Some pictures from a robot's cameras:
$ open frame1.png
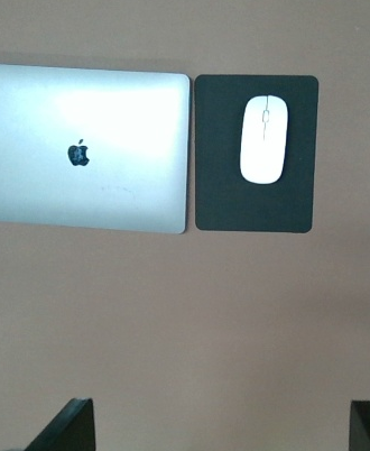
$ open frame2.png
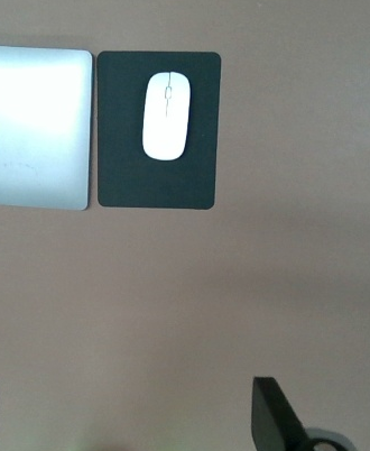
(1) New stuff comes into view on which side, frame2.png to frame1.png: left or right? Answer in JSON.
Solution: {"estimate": "left"}
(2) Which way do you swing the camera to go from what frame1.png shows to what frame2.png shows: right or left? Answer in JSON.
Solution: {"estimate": "right"}
